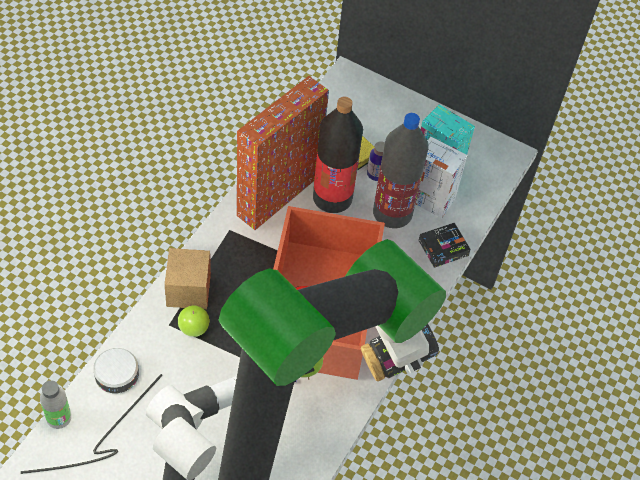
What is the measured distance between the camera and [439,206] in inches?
93.57

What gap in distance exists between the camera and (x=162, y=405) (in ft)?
6.122

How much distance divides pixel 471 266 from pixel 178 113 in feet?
3.282

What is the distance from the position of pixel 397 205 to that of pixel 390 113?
338 mm

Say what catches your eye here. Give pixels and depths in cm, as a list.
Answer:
- box (279, 152): 220.9 cm

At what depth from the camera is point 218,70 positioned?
3.414 m

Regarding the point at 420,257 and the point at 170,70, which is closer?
the point at 420,257

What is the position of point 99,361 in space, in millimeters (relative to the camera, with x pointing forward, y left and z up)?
(2112, 423, -233)

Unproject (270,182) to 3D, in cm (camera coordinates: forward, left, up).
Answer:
(226.3, 10.2, 11.8)

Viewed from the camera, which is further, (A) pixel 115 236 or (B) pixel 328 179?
(A) pixel 115 236

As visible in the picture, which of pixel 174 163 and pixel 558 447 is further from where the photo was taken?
pixel 174 163

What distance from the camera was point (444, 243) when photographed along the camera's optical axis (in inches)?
91.82

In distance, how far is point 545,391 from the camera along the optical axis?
9.374 feet

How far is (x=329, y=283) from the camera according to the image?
1423 mm

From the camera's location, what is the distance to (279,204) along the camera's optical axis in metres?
2.367

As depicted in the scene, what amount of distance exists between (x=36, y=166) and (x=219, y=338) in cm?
121.1

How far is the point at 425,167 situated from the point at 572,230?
99.4 centimetres

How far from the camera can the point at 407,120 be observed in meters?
2.144
